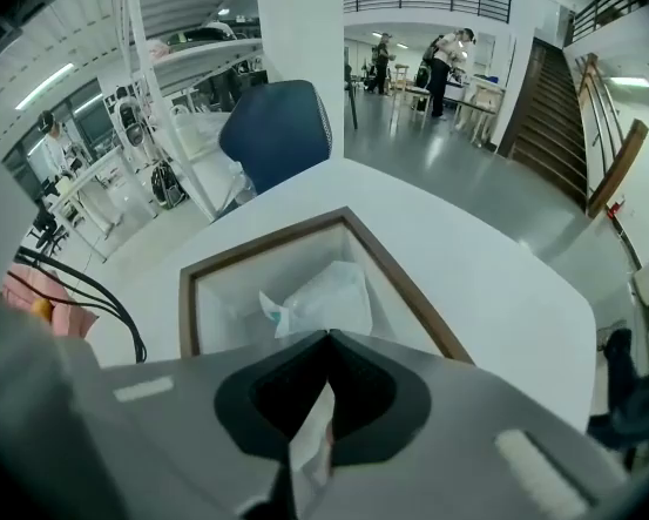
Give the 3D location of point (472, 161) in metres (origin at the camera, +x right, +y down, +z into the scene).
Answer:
(1.328, -0.865, 1.161)

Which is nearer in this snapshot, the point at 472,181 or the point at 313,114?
the point at 313,114

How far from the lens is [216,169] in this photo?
2.209ft

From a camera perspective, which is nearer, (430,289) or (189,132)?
(430,289)

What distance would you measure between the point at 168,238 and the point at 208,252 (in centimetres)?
149.4

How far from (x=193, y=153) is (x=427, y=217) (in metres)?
0.873

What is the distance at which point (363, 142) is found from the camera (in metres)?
1.404

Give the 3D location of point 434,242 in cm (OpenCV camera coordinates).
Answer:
(13.9, -2.1, 20.1)

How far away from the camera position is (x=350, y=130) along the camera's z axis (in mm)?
1579

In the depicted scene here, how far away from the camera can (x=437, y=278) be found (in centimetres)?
17.5

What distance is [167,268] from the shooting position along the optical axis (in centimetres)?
20.9

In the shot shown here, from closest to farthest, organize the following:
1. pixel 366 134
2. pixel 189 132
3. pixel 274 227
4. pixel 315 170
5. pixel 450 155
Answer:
1. pixel 274 227
2. pixel 315 170
3. pixel 189 132
4. pixel 450 155
5. pixel 366 134

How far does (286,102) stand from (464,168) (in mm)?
1447

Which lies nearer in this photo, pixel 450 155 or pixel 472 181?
pixel 472 181

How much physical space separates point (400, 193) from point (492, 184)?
144.2cm

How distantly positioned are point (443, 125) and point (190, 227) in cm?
310.7

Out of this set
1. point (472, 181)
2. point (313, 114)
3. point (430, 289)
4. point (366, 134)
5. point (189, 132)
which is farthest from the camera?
point (366, 134)

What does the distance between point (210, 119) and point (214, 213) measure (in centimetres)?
95.8

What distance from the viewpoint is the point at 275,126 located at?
18.92 inches

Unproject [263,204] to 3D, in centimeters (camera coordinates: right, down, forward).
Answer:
(-9.5, -8.5, 26.1)

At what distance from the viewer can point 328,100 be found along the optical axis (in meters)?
0.592

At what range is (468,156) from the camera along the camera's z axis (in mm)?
1211

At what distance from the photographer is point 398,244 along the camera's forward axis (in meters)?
0.203
